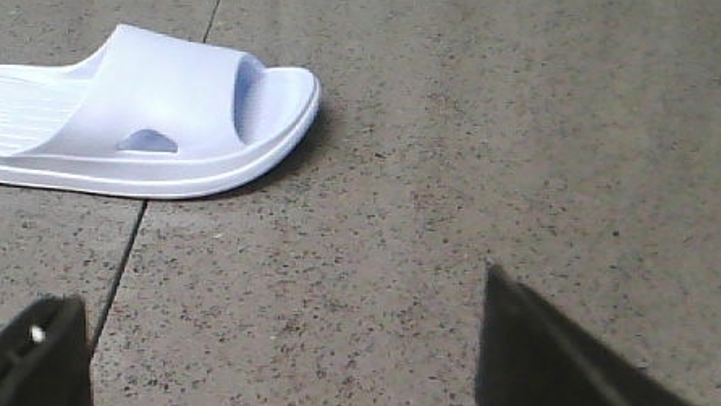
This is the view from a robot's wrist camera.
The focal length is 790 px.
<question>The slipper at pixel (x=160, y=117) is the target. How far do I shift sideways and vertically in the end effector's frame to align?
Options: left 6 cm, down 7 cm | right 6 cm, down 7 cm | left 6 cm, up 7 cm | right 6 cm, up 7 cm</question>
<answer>left 6 cm, down 7 cm</answer>
